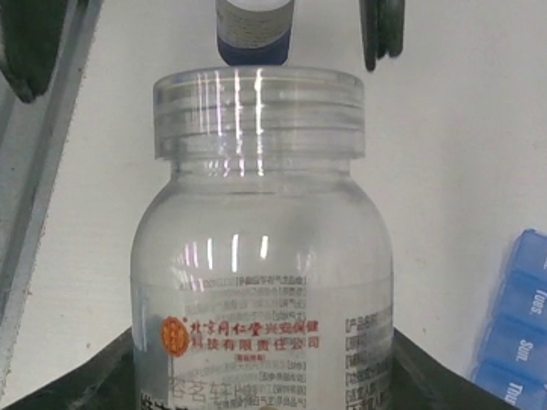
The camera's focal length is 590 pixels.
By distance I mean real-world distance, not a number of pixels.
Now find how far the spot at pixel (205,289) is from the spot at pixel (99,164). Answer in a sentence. The actual distance between the spot at pixel (99,164) and the spot at pixel (205,289) is close to 30cm.
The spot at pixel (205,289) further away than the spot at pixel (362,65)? No
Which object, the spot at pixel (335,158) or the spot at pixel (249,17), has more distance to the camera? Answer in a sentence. In terms of distance to the camera, between the spot at pixel (335,158) and the spot at pixel (249,17) the larger belongs to the spot at pixel (249,17).
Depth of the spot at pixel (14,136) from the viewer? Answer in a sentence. The spot at pixel (14,136) appears at a camera distance of 38cm.
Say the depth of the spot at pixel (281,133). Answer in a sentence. The spot at pixel (281,133) appears at a camera distance of 10cm.
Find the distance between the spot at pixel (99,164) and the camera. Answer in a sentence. Seen from the camera, the spot at pixel (99,164) lies at a depth of 37cm.
